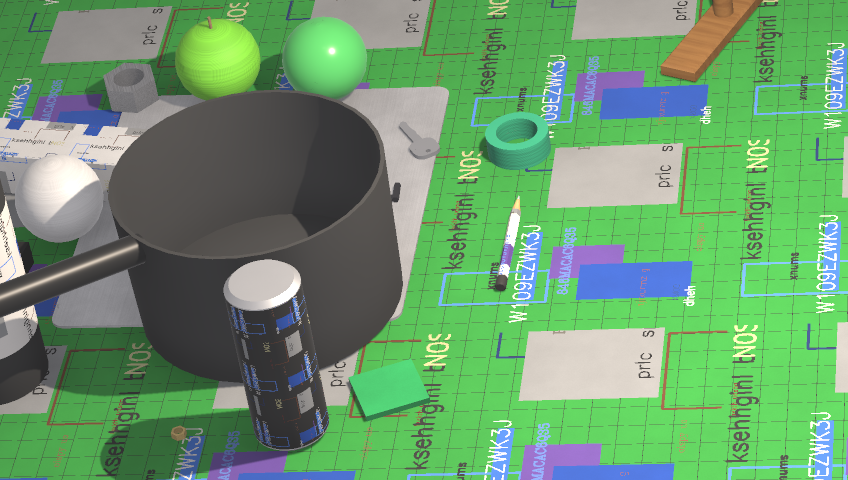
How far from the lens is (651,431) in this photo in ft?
7.63

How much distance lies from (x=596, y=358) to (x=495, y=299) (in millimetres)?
105

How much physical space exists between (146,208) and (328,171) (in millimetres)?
139

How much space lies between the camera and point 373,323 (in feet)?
8.00

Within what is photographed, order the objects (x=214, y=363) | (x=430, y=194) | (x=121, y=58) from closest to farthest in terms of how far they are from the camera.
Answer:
(x=214, y=363) < (x=430, y=194) < (x=121, y=58)

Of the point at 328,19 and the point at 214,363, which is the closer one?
the point at 214,363

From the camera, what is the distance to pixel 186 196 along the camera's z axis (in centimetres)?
253.3

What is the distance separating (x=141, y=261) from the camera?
238.5 cm

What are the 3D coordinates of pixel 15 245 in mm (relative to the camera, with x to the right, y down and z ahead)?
(-288, 4, 2400)

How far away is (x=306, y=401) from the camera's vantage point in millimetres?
2336

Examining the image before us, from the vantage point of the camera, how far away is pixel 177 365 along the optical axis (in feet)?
8.02

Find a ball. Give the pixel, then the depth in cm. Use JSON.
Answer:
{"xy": [59, 198], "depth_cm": 254.0}

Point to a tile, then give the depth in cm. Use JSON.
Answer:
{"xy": [389, 390], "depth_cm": 239.0}

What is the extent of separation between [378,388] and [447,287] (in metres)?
0.12

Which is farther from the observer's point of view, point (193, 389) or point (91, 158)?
point (91, 158)

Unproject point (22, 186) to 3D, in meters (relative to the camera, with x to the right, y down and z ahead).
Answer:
(-0.301, -0.040, 2.553)

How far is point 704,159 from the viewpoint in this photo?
2.56 meters

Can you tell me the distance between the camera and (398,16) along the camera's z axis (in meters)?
2.77

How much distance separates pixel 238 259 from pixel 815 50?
55.3 centimetres
